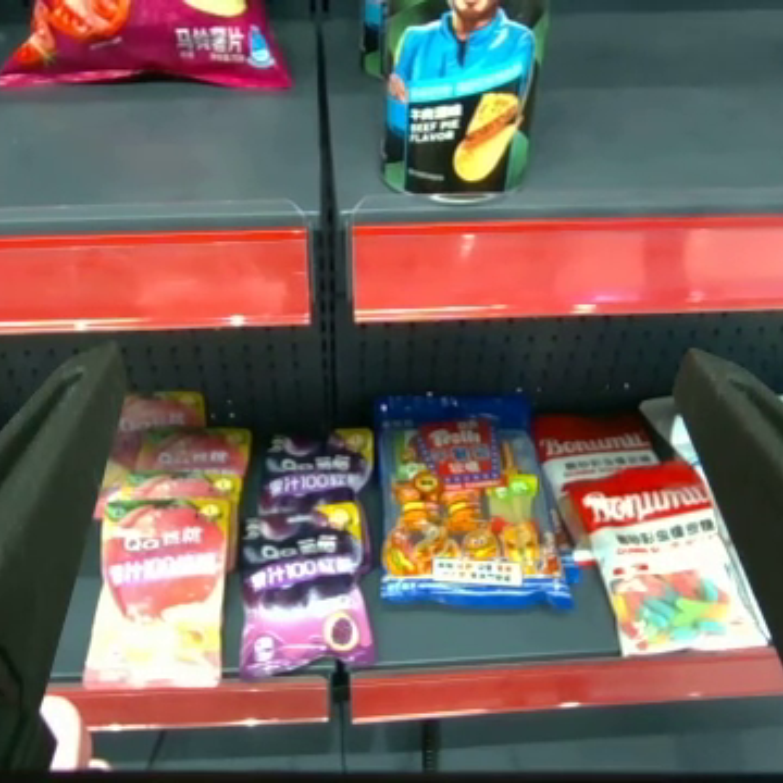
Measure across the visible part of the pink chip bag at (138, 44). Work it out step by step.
Real size ≈ 14.7 cm
Edges: (22, 44), (275, 44)
Apparent size = 275 - 22 = 253 px
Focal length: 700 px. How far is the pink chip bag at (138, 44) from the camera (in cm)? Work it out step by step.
Distance from the camera = focal length * real size / apparent size = 700 * 14.7 / 253 = 40.7 cm
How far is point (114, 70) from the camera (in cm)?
40.6
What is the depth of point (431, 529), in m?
0.636
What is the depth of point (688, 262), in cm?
29.7
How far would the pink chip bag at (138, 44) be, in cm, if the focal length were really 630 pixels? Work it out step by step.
Distance from the camera = focal length * real size / apparent size = 630 * 14.7 / 253 = 36.6 cm
